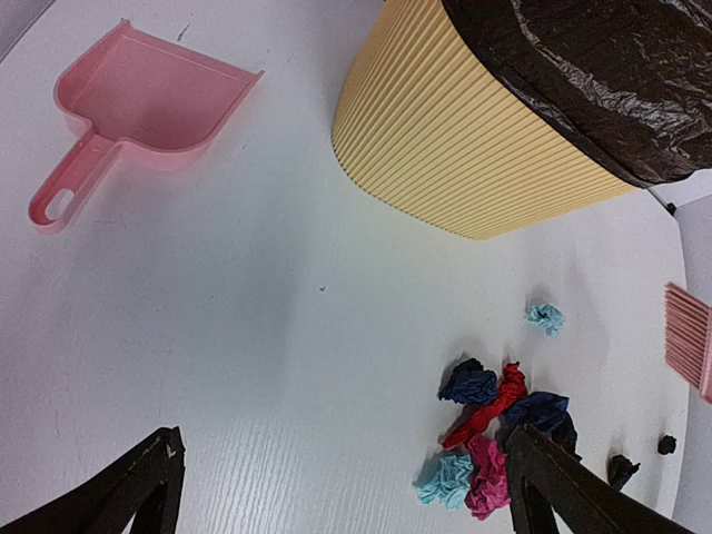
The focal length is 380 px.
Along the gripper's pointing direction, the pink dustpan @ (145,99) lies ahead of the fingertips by 8.7 in.
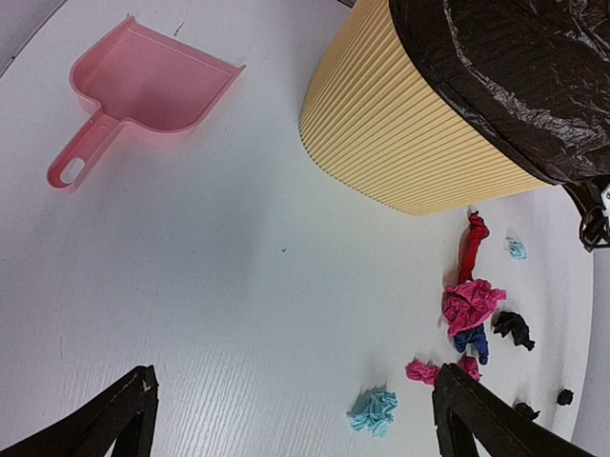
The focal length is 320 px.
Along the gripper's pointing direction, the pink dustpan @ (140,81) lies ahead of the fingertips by 9.3 in.
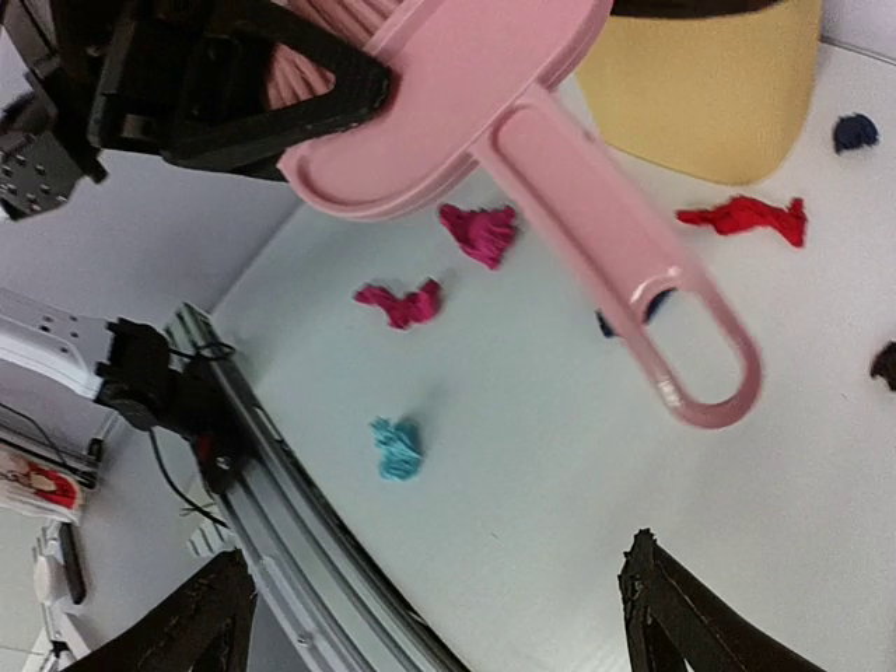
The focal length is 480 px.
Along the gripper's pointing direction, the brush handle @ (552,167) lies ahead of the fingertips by 1.6 in.
